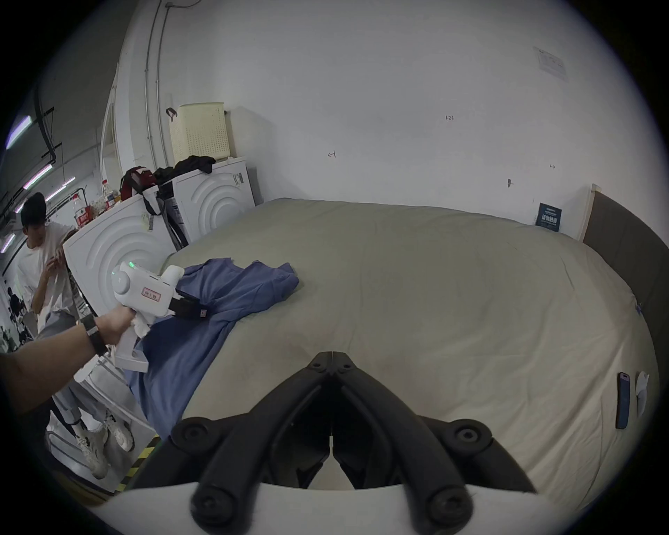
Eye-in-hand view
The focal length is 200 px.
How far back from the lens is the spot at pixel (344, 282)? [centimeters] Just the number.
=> 44.7
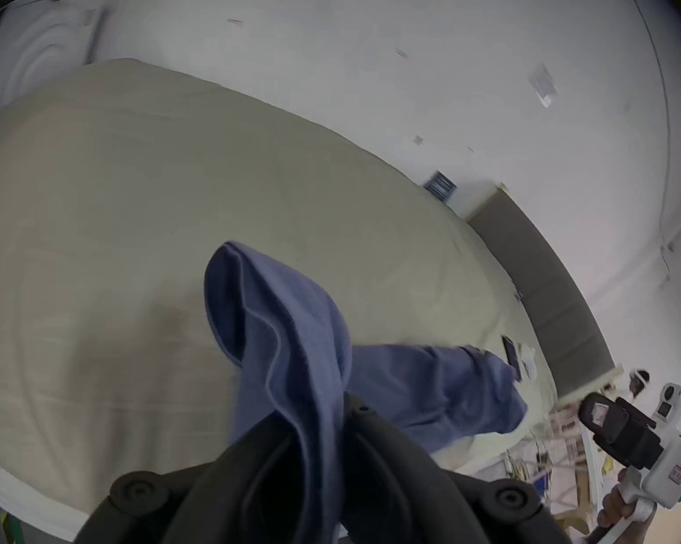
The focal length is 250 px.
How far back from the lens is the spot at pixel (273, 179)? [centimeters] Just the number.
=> 43.2
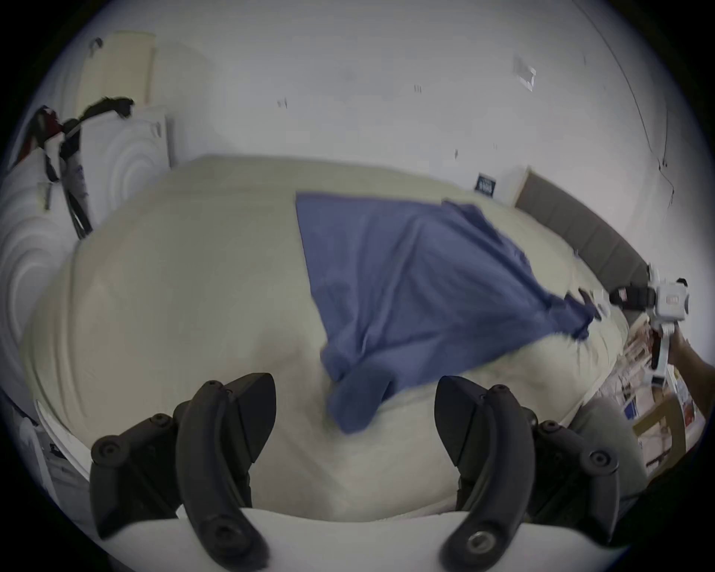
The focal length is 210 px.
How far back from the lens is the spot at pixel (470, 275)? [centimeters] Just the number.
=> 33.7
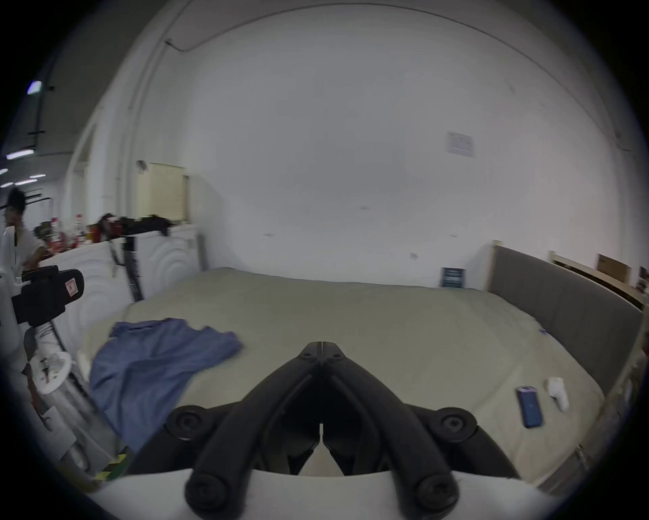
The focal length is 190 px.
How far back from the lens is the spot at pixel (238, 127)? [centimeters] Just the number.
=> 114.8
